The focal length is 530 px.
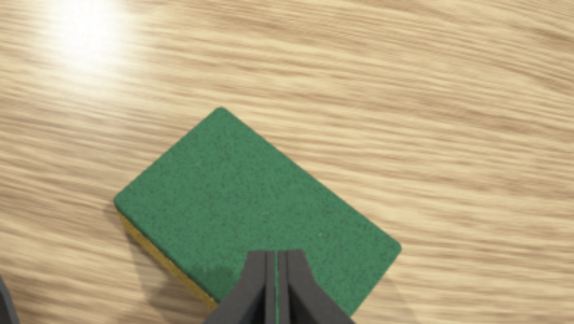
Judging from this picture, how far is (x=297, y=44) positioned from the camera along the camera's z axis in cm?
30.4

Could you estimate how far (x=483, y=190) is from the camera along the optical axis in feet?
0.893

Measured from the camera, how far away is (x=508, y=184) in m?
0.276

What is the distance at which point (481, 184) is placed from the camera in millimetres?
274

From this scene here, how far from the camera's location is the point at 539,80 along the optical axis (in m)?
0.317

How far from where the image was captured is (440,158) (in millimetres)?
279

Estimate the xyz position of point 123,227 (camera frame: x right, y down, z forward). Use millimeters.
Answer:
(-76, 32, 238)

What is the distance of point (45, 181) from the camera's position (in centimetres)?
24.2

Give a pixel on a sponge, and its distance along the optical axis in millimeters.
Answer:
(245, 209), 218 millimeters

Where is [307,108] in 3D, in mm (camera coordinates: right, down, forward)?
(11, -29, 283)

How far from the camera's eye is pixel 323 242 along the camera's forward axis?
216 millimetres
